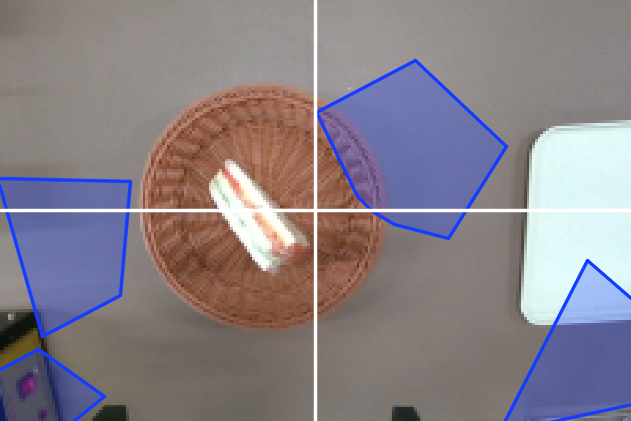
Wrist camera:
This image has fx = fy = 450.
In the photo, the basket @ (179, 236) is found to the left of the gripper.
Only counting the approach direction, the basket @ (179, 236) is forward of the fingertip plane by 0.421 meters.
